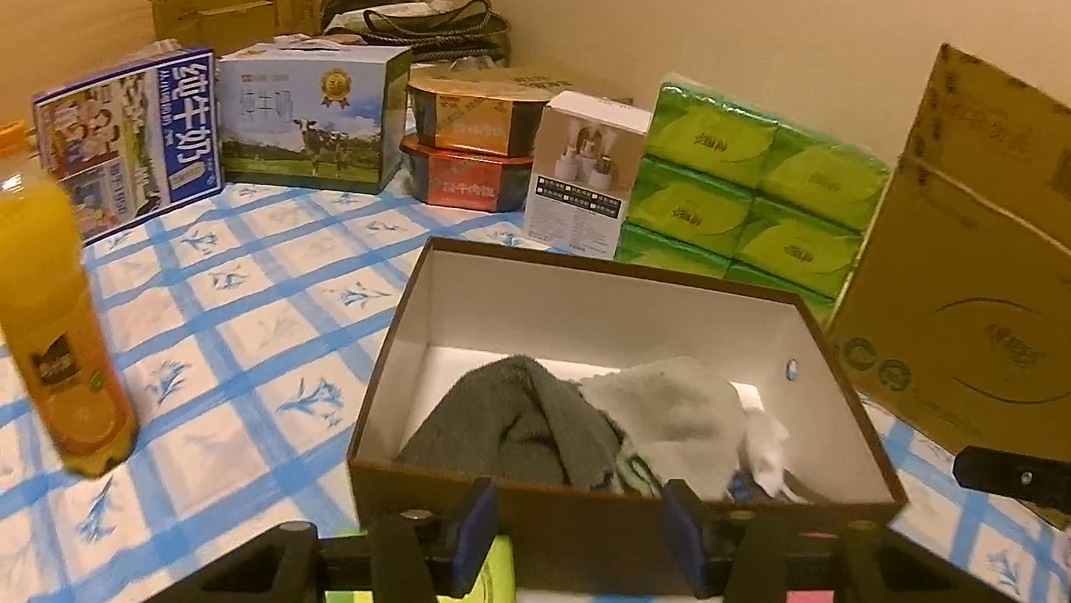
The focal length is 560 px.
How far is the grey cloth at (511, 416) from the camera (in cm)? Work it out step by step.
Actual size ~ 13.8 cm
Edges: (435, 407), (615, 430)
Apparent size = sqrt((615 - 435)**2 + (430 - 407)**2) = 181 px
Distance = focal length * actual size / apparent size = 560 * 13.8 / 181 = 42.7 cm
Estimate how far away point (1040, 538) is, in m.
0.438
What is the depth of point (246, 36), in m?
0.916
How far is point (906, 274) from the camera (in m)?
0.509
